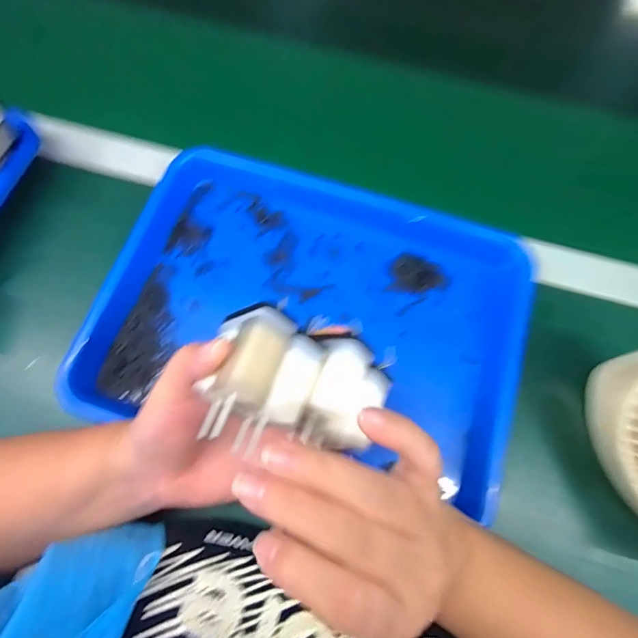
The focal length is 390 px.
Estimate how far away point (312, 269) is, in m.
0.314
